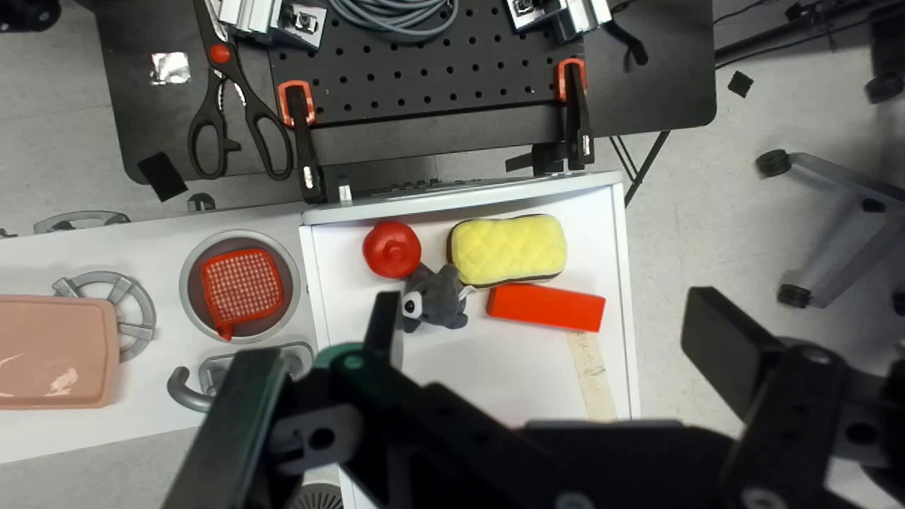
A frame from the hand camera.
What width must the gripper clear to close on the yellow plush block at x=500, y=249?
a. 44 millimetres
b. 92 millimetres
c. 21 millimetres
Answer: a
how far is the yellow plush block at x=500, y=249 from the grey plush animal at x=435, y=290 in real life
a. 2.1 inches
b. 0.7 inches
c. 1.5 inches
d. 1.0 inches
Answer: a
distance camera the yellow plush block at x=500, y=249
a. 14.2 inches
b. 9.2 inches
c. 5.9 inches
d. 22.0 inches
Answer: a
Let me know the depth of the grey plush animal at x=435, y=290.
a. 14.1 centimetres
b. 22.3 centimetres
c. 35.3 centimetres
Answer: c
